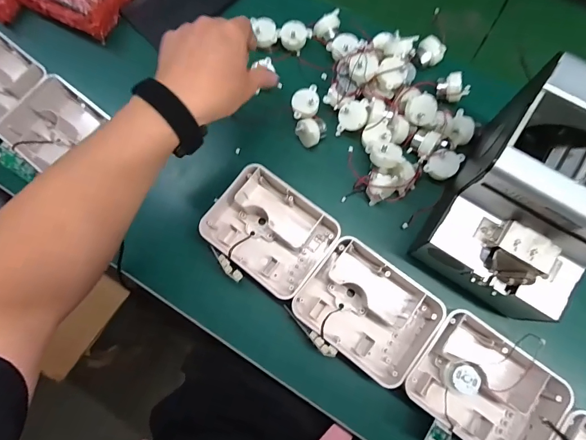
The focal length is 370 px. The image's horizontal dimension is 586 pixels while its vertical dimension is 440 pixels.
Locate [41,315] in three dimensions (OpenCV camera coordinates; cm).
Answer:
(-19.8, 7.4, 28.8)

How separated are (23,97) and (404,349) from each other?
52.0 cm

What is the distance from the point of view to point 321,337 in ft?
1.186

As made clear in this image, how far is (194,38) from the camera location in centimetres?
31.5

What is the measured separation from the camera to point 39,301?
0.924 feet

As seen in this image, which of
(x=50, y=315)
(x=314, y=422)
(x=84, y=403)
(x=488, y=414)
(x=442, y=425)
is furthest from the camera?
(x=84, y=403)

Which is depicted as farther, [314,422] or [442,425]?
[314,422]

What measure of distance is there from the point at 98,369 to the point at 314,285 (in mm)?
724

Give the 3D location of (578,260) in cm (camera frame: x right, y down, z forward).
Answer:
(25.1, 3.5, 32.7)

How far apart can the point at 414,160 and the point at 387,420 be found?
289 mm

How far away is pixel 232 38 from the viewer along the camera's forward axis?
12.34 inches

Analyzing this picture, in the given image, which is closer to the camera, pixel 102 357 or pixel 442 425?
pixel 442 425

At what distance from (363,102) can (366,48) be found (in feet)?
0.223

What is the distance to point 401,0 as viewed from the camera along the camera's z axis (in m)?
0.652

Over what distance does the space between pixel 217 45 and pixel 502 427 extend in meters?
0.443

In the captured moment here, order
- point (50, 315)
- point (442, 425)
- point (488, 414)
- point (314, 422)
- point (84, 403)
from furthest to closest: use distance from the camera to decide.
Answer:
point (84, 403) → point (314, 422) → point (488, 414) → point (442, 425) → point (50, 315)

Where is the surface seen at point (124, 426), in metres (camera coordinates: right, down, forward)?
(-0.410, 0.502, 0.901)

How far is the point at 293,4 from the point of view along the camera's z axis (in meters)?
0.494

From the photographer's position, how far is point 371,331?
0.396 meters

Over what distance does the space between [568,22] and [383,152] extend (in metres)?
0.418

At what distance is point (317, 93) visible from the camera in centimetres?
43.9

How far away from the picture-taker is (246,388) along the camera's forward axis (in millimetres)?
440

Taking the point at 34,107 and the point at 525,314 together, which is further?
the point at 34,107
